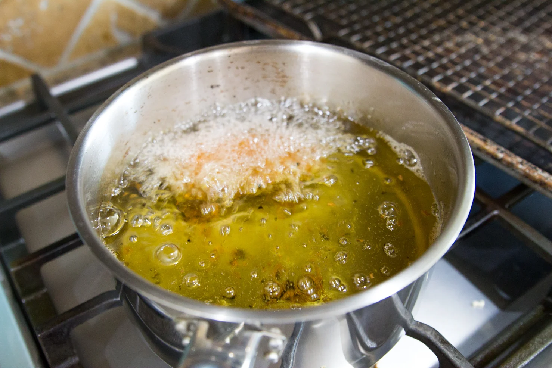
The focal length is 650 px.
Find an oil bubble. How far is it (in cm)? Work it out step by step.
Position in the image: (109, 220)
Edge pixels: (105, 237), (113, 205)
Size in pixels = √((113 − 105)² + (237 − 205)²) = 33 px
True size ≈ 1.6 cm
Depth = focal length × true size / size in pixels = 650 × 1.6 / 33 = 31.5 cm
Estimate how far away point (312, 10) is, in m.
0.464
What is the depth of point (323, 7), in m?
0.469
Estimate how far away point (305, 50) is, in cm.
34.4
